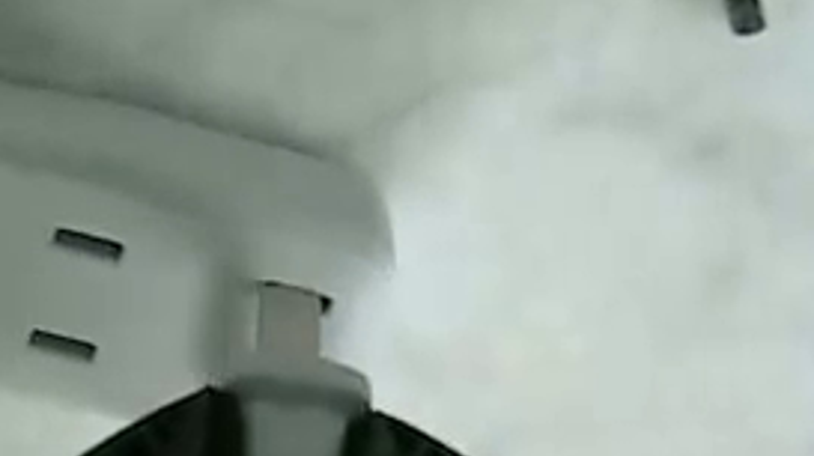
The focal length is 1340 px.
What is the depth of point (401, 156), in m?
0.143
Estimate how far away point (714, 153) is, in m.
0.143
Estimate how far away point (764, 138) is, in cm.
14.2
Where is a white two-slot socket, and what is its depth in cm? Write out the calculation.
Pixel: (90, 248)
Opposite edges: (102, 411), (175, 119)
Size in pixels = √((175 − 102)² + (411 − 119)²) = 301 px
Actual size ≈ 3.3 cm
Depth = focal length × actual size / size in pixels = 1340 × 3.3 / 301 = 14.7 cm
